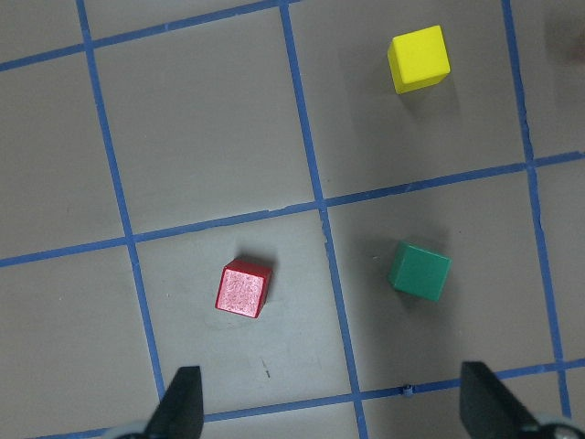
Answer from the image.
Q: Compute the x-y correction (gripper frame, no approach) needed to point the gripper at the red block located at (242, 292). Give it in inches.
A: Left by 2.8 in, down by 2.2 in
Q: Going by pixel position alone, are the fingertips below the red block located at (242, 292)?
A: Yes
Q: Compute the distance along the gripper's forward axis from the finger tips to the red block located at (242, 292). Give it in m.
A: 0.301 m
